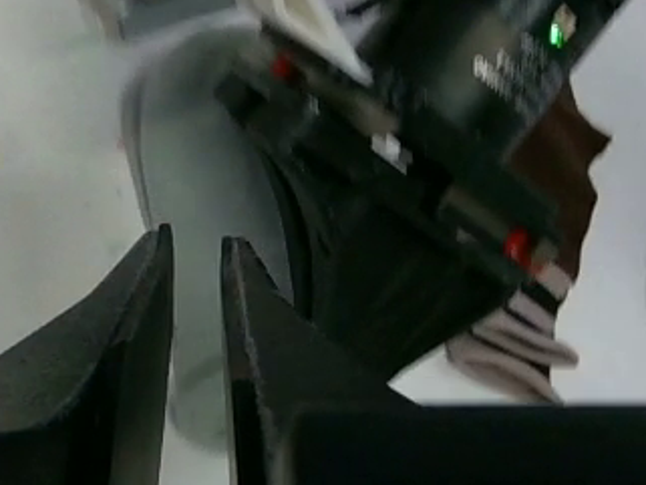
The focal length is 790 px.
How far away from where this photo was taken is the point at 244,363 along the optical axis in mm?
89

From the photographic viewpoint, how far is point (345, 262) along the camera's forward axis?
232mm

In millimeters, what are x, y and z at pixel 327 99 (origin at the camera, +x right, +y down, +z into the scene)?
(1, -37, 201)

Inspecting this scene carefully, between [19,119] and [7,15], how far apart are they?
0.129ft

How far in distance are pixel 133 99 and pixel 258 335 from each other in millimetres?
210

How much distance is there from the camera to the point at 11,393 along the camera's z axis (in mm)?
73

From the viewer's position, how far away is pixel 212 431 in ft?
0.91

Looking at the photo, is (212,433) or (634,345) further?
(634,345)

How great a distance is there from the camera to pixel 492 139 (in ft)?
0.73

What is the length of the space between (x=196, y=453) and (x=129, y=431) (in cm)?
18.3

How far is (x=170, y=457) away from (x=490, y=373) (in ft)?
0.52

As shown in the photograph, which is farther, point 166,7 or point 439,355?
point 439,355

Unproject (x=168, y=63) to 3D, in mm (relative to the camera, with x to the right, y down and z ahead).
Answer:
(-61, -70, 300)

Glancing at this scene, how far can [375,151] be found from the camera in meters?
0.21

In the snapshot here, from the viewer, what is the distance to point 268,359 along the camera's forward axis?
8.8cm

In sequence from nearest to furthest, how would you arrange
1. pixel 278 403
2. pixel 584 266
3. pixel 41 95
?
pixel 278 403 < pixel 41 95 < pixel 584 266

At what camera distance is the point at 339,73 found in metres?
0.20

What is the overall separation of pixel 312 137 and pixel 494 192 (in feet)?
0.18

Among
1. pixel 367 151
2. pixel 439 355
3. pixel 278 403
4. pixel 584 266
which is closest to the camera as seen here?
pixel 278 403

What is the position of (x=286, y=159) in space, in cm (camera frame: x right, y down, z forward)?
(-0.9, -2.1, 20.1)

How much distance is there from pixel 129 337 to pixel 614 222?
1.386 ft

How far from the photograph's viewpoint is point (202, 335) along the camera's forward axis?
283mm

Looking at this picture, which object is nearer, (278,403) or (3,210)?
(278,403)
